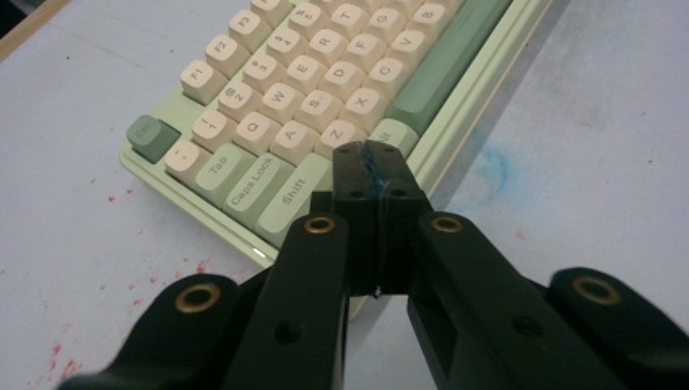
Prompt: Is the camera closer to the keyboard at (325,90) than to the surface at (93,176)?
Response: yes

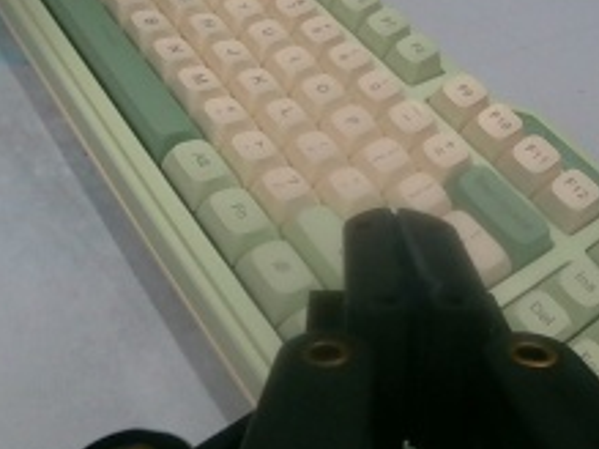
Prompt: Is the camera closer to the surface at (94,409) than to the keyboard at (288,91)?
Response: yes

